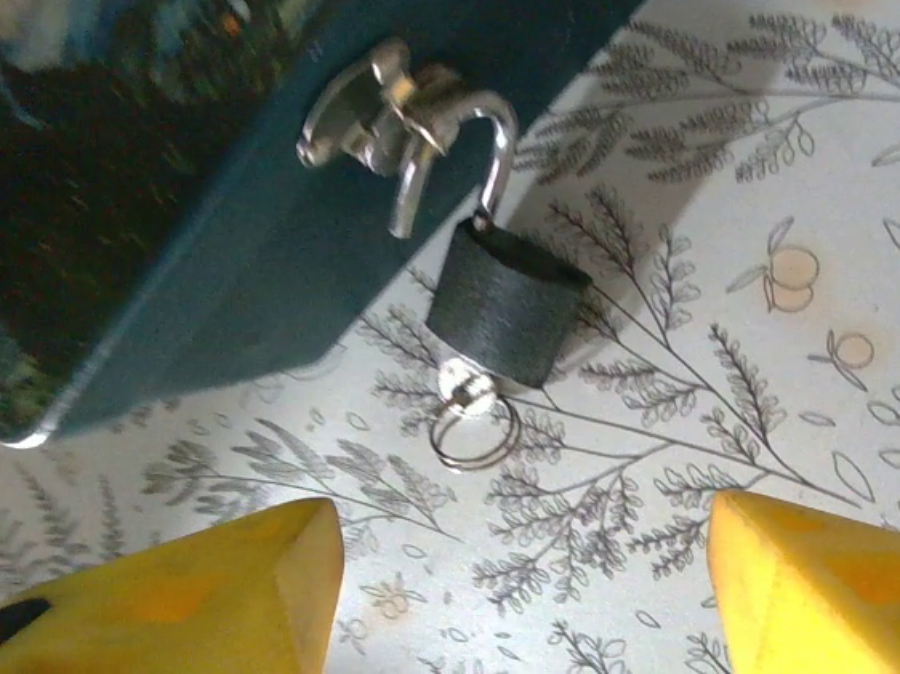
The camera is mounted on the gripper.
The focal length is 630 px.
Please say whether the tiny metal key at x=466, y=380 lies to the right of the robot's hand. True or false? False
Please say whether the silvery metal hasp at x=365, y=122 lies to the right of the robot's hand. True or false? False
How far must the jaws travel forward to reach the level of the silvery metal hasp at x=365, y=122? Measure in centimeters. 3 centimeters
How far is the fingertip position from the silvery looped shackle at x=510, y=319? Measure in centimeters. 5 centimeters
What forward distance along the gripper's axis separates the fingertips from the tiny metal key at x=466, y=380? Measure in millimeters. 63 millimeters
